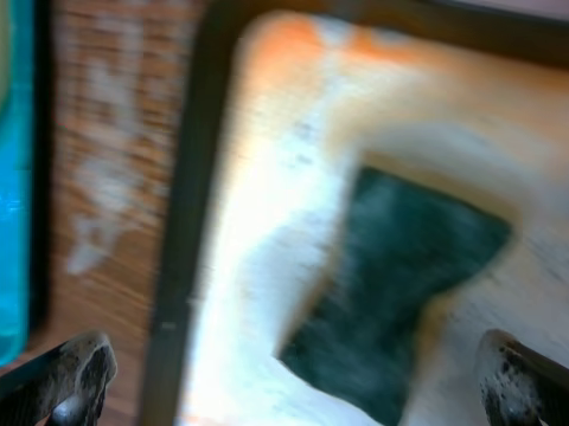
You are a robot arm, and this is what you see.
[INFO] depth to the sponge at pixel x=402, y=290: 13.8 cm
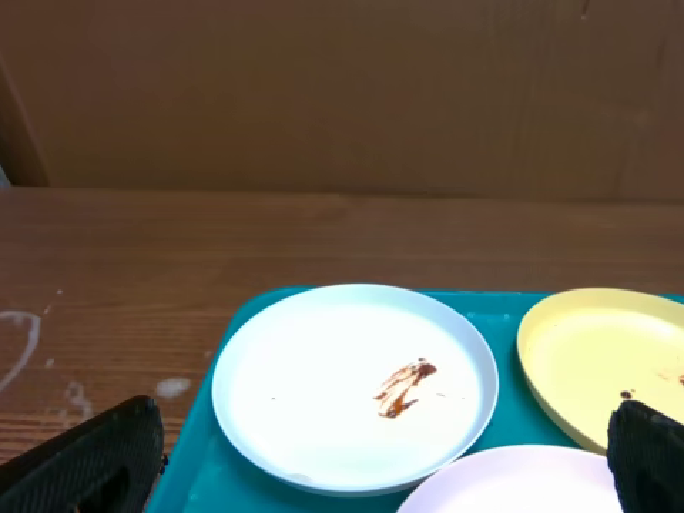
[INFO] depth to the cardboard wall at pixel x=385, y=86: 55.6 cm
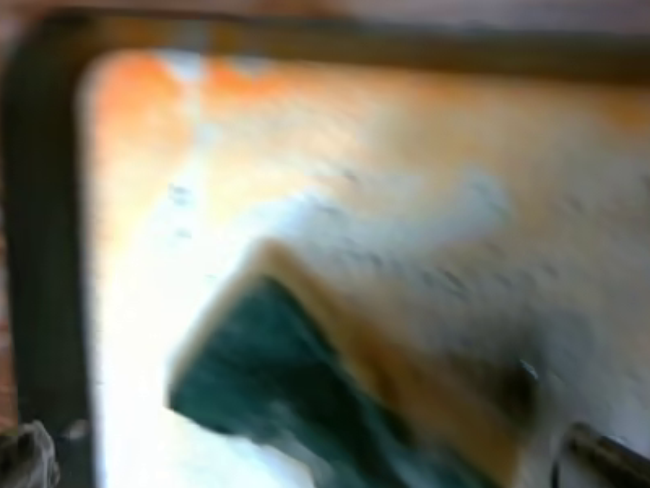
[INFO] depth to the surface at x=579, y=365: 14.2 cm
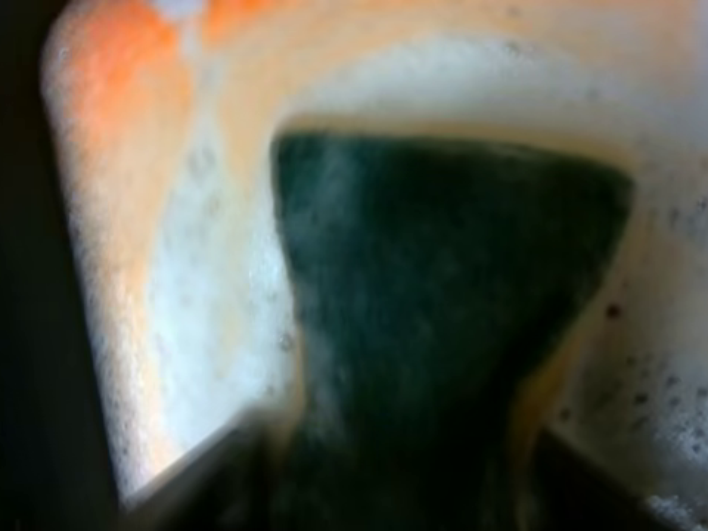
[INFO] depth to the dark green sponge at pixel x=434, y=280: 8.1 cm
